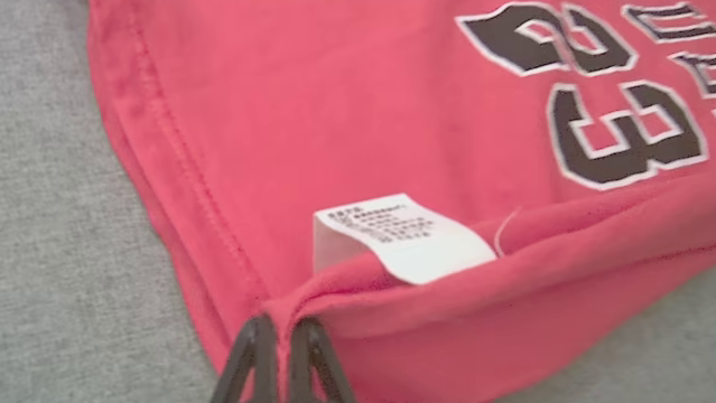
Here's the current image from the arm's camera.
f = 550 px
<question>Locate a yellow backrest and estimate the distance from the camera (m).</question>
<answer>yellow backrest not found</answer>
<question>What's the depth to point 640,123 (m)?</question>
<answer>0.228 meters</answer>
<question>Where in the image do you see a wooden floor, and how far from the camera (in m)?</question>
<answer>no wooden floor in view</answer>
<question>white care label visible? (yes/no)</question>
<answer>yes</answer>
